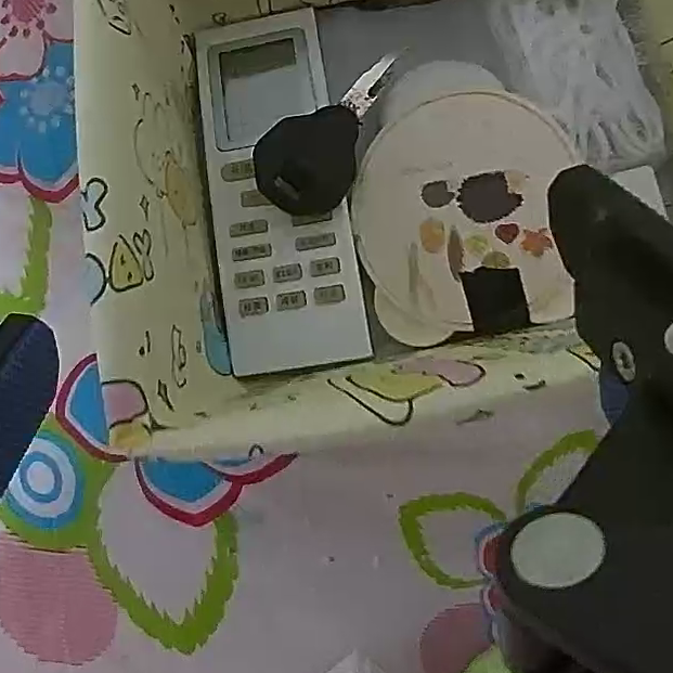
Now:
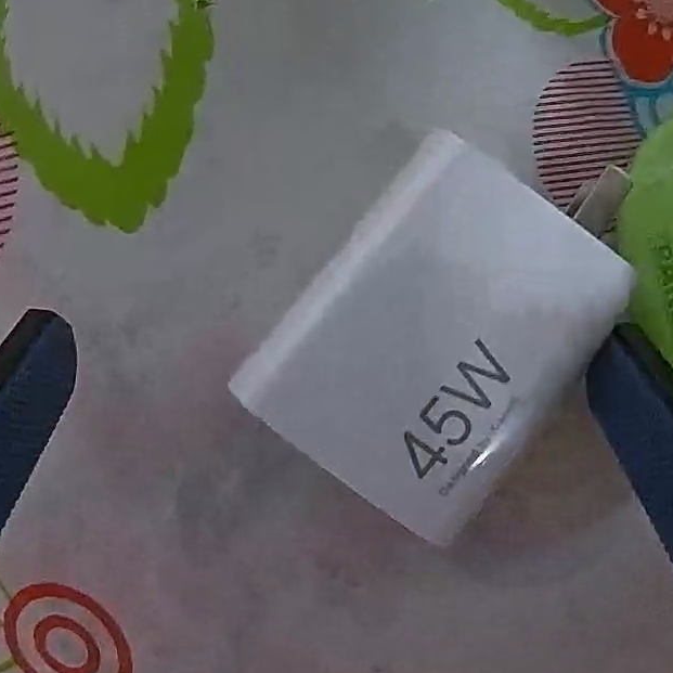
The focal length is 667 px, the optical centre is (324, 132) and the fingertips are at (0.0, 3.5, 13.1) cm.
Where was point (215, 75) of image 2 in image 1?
[238, 592]
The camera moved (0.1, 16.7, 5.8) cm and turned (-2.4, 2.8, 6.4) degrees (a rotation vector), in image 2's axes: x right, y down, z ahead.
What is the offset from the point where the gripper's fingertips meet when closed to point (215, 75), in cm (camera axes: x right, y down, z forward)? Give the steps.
Match in image 1: (238, 592)
Lens distortion: too large to triangulate
Depth by eye ≈ 13.9 cm
Right of the camera = (x - centre x) · depth / focal length = (215 - 324) · 13.9 / 667 = -2.3 cm
Down from the camera = (y - centre y) · depth / focal length = (75 - 132) · 13.9 / 667 = -1.2 cm
Offset = (right, down, depth) - fingertips = (-2.3, -1.2, 13.9) - (0.0, 3.5, 13.1) = (-2.3, -4.7, 0.8) cm
Between the fingers? no
